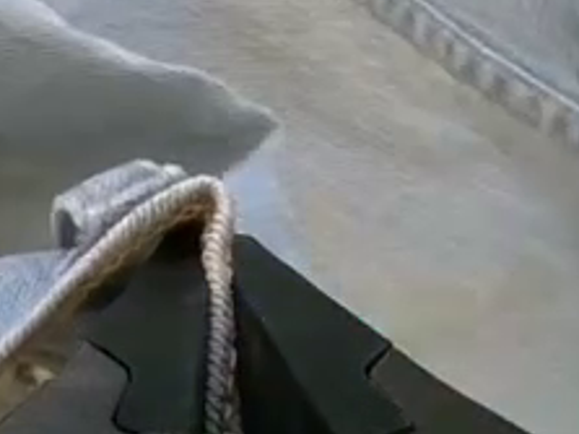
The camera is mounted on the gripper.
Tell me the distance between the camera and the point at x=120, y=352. 0.072 m
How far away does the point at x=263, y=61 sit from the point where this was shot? 0.196 m
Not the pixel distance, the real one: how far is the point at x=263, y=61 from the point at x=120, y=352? 0.133 m
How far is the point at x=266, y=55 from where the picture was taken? 0.197 m
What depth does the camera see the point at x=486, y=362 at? 0.207 m
